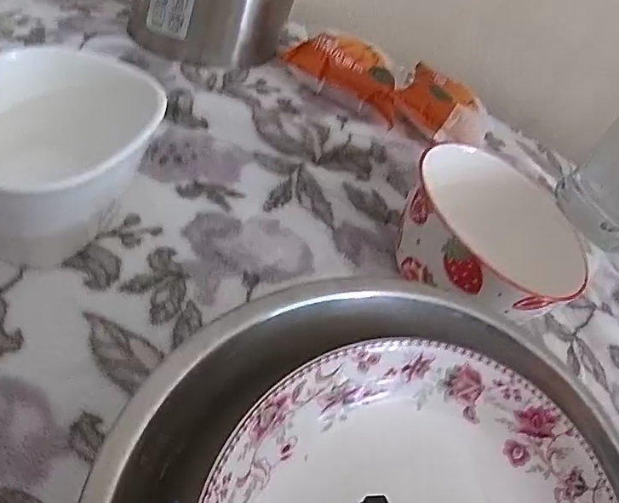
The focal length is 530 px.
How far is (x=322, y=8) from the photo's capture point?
51.1cm

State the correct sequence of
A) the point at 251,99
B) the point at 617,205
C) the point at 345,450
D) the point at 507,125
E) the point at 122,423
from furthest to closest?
the point at 507,125 → the point at 617,205 → the point at 251,99 → the point at 345,450 → the point at 122,423

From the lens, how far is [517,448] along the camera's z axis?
198 millimetres

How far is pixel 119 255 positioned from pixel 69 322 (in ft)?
0.147

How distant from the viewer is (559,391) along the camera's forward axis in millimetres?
208

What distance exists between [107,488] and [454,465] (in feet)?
0.456

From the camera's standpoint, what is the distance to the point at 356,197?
326 mm

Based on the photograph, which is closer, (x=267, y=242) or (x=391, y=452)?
(x=391, y=452)

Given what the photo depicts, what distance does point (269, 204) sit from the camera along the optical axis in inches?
11.79

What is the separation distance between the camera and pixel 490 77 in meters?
0.528

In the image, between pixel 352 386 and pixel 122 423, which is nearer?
pixel 122 423

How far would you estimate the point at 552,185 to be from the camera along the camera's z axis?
464 millimetres

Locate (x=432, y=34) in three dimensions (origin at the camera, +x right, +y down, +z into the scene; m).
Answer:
(0.130, -0.235, 0.512)

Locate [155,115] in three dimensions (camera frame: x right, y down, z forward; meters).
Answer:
(-0.067, -0.063, 0.223)

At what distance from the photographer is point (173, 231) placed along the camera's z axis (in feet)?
0.861

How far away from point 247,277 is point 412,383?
103 mm

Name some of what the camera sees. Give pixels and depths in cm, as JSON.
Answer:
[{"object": "flowered plate", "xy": [429, 473], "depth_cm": 18.9}, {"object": "white bowl", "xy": [37, 167], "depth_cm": 25.8}]

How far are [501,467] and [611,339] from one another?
0.193 m
